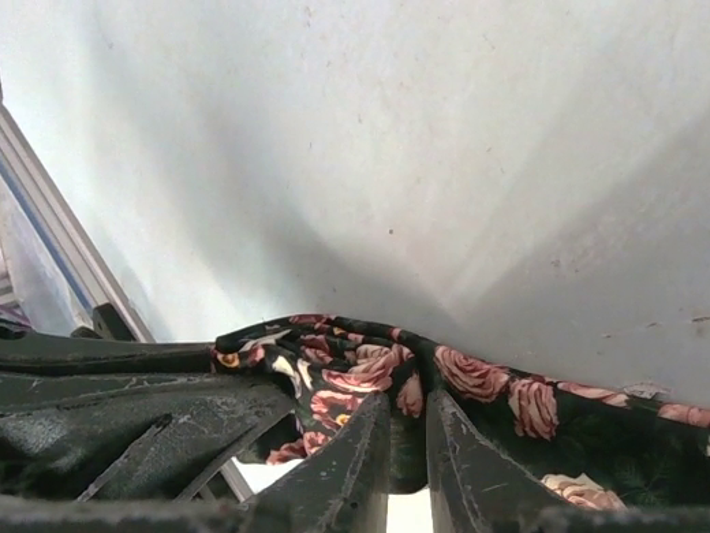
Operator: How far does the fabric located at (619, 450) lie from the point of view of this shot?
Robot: It's about 0.116 meters away.
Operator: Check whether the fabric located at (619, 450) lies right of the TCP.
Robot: yes
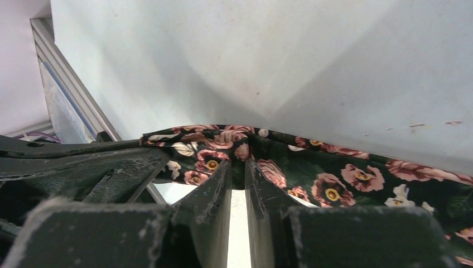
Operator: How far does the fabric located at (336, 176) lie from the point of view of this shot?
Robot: It's about 0.122 meters away.
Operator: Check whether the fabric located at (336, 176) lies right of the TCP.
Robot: yes
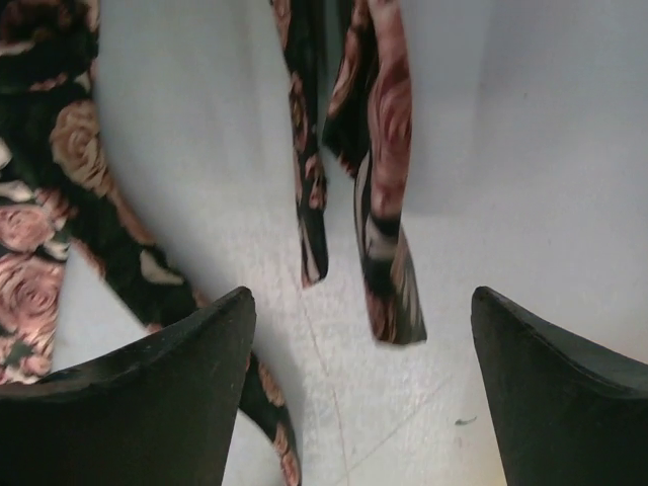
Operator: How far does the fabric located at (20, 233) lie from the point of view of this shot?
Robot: It's about 0.165 meters away.
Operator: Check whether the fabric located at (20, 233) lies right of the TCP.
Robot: no
